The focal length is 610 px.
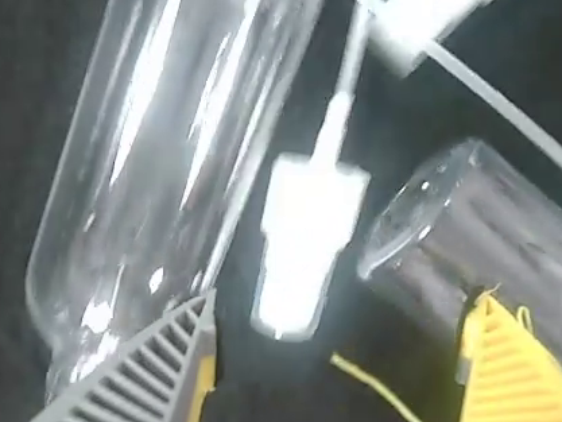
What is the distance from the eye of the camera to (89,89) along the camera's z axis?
0.527 ft

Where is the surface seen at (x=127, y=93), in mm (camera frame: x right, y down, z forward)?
(-35, -27, 140)

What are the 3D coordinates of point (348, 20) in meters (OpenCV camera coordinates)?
(0.017, -0.048, 0.156)

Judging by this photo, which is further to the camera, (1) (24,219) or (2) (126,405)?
(1) (24,219)

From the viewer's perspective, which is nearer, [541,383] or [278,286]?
[541,383]

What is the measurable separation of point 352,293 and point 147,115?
0.07m

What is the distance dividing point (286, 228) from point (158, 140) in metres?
0.04

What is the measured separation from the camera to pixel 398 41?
147 millimetres

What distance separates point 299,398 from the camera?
0.17m

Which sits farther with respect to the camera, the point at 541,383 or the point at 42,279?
the point at 42,279

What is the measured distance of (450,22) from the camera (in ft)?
0.47

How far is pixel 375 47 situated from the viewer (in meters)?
0.15

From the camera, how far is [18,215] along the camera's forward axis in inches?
6.54

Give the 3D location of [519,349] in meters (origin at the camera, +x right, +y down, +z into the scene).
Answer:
(0.042, 0.025, 0.108)

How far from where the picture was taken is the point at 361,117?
159 mm

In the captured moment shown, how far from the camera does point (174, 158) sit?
138 millimetres

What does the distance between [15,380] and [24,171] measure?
59 mm

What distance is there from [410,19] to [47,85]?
0.305ft

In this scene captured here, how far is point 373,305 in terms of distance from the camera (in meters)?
0.17

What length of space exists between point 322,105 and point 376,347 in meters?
0.07

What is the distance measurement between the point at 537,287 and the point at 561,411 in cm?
5.2
